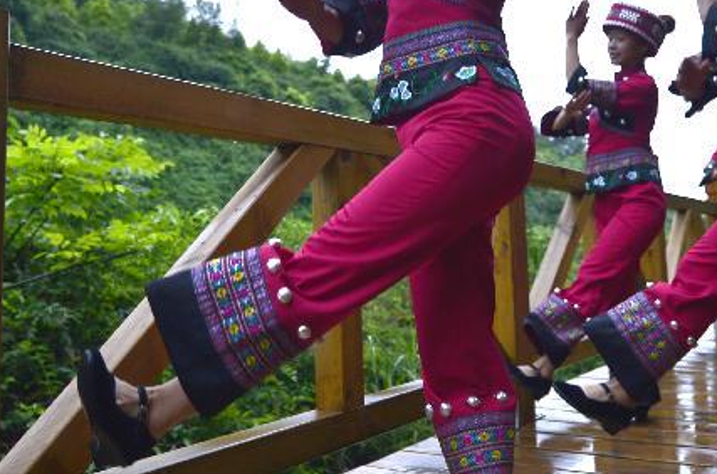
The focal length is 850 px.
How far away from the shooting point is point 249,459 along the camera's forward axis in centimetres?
209

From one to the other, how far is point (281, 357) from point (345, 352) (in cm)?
120

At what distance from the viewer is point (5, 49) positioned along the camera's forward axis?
1485 millimetres

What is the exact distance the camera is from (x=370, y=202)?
4.28 feet

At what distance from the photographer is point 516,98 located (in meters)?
1.45

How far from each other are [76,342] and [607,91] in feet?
7.40

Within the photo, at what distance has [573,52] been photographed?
293 cm

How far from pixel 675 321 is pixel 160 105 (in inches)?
47.7

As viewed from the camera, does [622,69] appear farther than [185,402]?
Yes

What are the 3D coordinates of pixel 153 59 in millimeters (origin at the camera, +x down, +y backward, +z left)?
(-3527, -17046, 3990)

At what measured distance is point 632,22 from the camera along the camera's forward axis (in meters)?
3.09

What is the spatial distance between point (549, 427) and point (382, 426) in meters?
0.85

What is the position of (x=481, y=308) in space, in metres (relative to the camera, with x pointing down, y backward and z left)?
(0.13, -1.62, -0.24)

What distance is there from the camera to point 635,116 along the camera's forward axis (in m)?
3.21

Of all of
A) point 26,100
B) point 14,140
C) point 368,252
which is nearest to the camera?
point 368,252

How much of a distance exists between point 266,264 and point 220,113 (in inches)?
29.0

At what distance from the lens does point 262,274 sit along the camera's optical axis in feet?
4.25

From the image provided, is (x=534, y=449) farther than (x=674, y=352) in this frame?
Yes

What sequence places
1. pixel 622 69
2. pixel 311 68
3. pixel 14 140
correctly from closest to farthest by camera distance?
pixel 622 69
pixel 14 140
pixel 311 68

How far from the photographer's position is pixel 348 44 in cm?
168

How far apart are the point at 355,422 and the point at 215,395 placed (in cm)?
124

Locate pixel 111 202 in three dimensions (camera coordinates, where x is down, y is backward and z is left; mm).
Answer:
(-190, -4501, 1235)

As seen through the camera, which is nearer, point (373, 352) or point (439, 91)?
point (439, 91)
